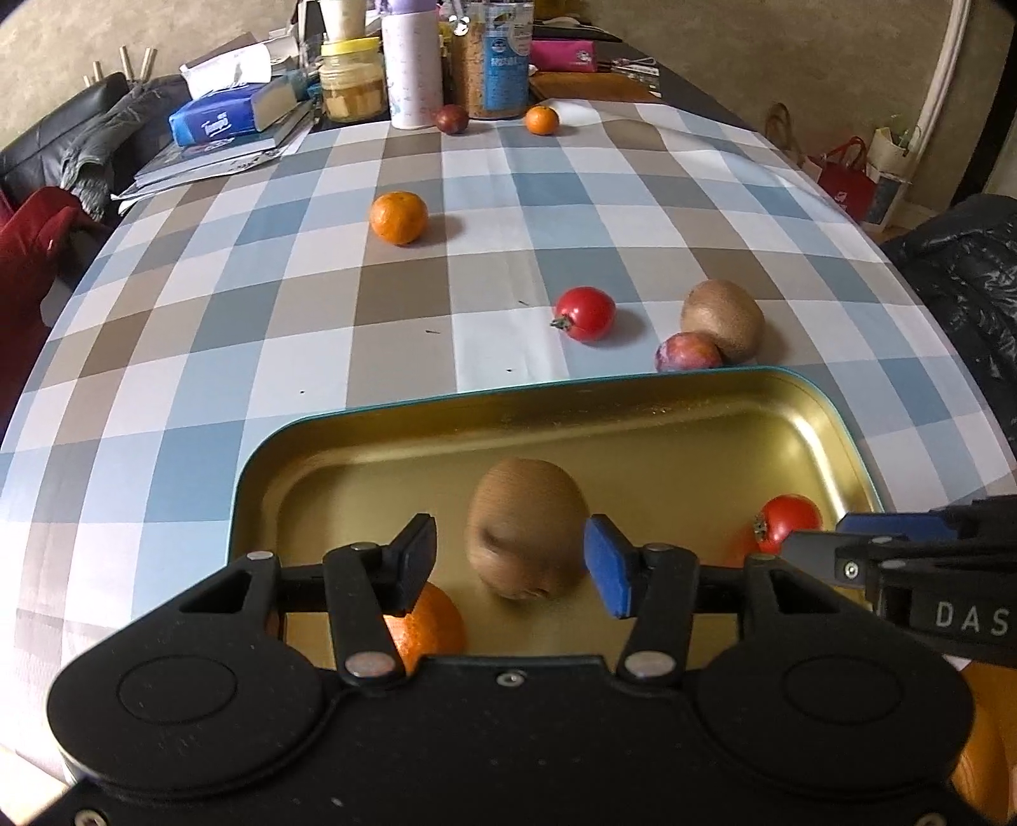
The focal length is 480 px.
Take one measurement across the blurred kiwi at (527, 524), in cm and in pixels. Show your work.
Physical size ≈ 5.7 cm
Opposite edges: (519, 600), (534, 459)
Size in the image = √((534 - 519)² + (600 - 459)²) = 142 px
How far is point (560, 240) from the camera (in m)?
0.35
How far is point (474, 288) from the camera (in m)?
0.31
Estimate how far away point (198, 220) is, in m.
0.39
